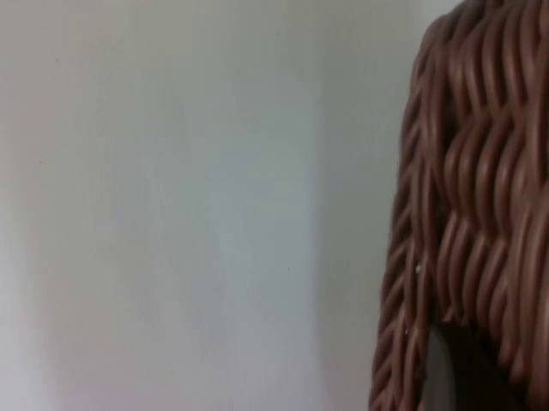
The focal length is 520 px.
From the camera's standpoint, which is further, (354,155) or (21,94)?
(354,155)

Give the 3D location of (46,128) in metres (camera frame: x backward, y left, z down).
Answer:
(-0.218, 0.095, -0.035)

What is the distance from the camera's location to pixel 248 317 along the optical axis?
0.916ft

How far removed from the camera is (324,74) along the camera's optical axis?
0.903ft

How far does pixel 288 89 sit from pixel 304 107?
0.01 metres

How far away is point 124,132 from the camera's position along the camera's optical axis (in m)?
0.23

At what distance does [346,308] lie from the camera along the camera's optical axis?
30.9 centimetres

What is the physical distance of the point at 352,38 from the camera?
28.0 centimetres

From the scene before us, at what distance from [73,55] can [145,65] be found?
2.9cm

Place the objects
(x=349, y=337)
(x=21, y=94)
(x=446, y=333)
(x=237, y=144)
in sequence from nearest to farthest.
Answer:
1. (x=446, y=333)
2. (x=21, y=94)
3. (x=237, y=144)
4. (x=349, y=337)

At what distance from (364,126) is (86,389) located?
0.20m

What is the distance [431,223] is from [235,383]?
0.637 feet

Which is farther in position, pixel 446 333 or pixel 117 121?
pixel 117 121

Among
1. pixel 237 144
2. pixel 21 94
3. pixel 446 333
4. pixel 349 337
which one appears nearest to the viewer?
pixel 446 333

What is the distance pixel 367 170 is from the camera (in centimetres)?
30.0

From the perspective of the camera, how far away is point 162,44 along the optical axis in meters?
0.23

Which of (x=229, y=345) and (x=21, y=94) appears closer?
(x=21, y=94)

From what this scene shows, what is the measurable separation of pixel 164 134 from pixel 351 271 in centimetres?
13.4

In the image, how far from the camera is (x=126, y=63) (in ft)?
0.75

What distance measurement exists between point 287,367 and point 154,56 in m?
0.18

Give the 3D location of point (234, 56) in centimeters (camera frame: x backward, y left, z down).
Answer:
(-24.9, 2.0, -7.5)

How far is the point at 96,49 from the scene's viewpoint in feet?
0.73

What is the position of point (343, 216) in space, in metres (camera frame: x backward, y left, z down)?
(-0.297, -0.037, 0.001)
